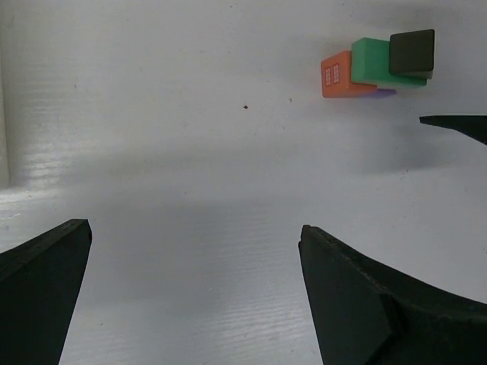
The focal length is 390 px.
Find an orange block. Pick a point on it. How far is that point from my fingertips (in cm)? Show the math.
Where the fingertips would meet: pixel (191, 232), depth ≈ 14.9 cm
Orange block: pixel (338, 85), depth ≈ 29.7 cm
Ahead = object depth − fingertip depth = 29.7 − 14.9 = 14.8 cm
Right of the fingertips ≈ 10.5 cm
Down from the fingertips ≈ -9.5 cm
Straight-line distance = √(ahead² + right² + down²) = √(14.8² + 10.5² + (-9.5)²) = 20.5 cm
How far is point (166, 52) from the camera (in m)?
0.276
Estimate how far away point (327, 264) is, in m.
0.115
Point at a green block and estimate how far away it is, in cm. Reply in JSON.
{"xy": [371, 54], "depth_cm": 27.6}
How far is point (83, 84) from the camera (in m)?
0.259
